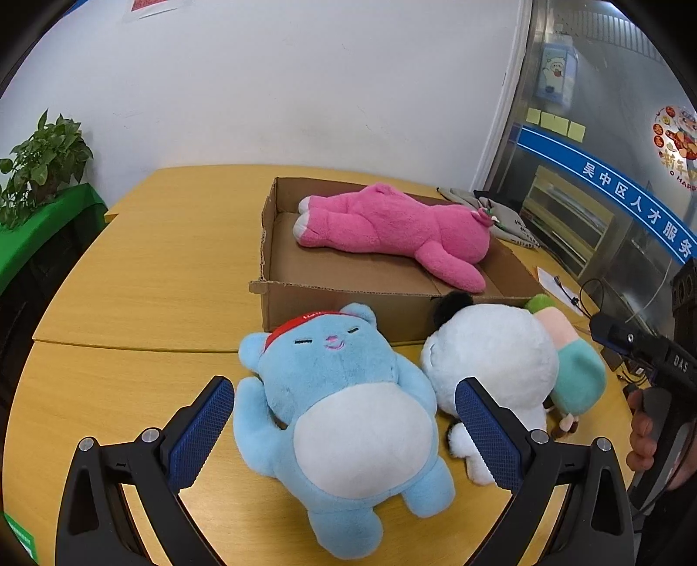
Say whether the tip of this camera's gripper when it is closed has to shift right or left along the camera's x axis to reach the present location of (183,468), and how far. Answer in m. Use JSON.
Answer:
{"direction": "left", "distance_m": 0.050}

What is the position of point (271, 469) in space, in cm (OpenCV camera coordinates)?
(-5.5, 12.7, 16.7)

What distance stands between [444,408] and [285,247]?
0.340m

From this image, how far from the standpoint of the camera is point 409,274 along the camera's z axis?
444 mm

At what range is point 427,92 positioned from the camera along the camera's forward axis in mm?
737

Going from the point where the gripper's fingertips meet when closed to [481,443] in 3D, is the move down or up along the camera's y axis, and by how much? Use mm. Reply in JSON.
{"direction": "down", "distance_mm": 18}

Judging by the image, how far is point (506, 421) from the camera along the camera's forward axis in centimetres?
7.2

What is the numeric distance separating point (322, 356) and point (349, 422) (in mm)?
52

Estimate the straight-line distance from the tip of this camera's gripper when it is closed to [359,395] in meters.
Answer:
0.050

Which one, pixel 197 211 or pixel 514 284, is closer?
pixel 514 284

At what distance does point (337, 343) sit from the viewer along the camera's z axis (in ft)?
0.641

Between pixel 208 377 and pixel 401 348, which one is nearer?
pixel 208 377

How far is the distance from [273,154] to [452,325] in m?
0.860

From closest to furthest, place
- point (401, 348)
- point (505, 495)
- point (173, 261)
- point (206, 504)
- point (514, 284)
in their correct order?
point (206, 504)
point (505, 495)
point (401, 348)
point (173, 261)
point (514, 284)

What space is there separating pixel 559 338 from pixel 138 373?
0.515 meters

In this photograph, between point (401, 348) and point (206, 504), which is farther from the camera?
point (401, 348)

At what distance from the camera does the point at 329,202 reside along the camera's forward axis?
0.465 m

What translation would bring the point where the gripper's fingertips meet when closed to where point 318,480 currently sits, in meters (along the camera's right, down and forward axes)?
(-0.017, 0.079, 0.012)

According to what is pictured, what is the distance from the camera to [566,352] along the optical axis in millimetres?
253

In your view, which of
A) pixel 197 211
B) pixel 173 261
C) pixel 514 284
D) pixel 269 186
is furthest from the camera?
pixel 269 186

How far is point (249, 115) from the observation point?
0.695 m

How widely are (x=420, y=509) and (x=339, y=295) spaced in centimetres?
20.1

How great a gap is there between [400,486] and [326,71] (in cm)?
101.5

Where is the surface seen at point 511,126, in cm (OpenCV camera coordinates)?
(73.9, -77.6, 82.8)

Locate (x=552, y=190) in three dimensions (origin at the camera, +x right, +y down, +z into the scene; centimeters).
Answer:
(83.3, -44.1, 76.9)

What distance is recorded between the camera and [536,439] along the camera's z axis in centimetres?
6.0

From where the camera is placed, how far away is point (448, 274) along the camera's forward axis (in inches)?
16.66
